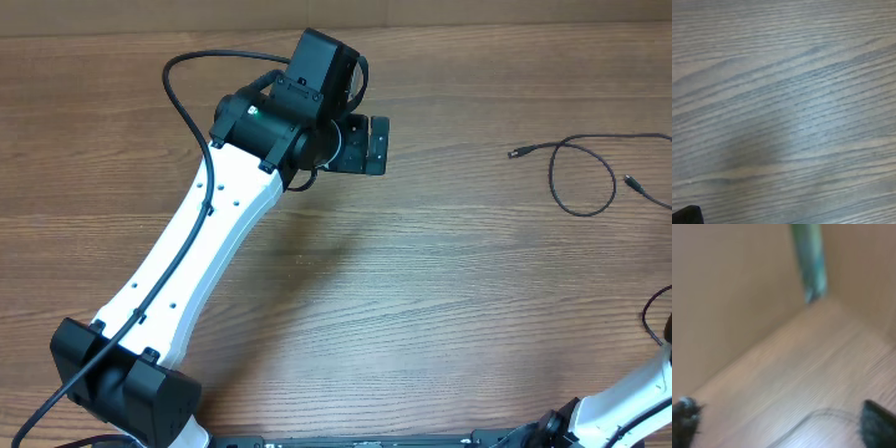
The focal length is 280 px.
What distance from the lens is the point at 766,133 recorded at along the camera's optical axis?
0.324 metres

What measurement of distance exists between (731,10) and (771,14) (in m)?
0.043

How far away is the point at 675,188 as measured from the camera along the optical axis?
1.047 feet

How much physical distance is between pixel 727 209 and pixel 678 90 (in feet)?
0.452

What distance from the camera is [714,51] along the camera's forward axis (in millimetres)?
331

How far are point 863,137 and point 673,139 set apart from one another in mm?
208

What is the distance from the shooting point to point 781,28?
0.334 metres

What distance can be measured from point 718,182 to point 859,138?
0.164 m

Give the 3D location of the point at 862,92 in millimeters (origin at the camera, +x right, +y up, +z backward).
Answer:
(94, 24, -329)

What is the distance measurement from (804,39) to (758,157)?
0.145m

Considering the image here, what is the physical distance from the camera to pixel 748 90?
32.8 centimetres

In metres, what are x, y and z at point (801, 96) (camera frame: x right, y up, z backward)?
(0.022, 0.018, -0.328)

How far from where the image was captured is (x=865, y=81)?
0.330 metres

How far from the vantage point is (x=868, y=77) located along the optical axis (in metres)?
0.330

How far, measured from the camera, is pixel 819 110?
0.327 meters

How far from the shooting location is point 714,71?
0.329 meters

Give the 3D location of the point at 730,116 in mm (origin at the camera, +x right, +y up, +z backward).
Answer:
(-56, -5, -325)

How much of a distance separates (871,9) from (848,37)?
4.8 centimetres
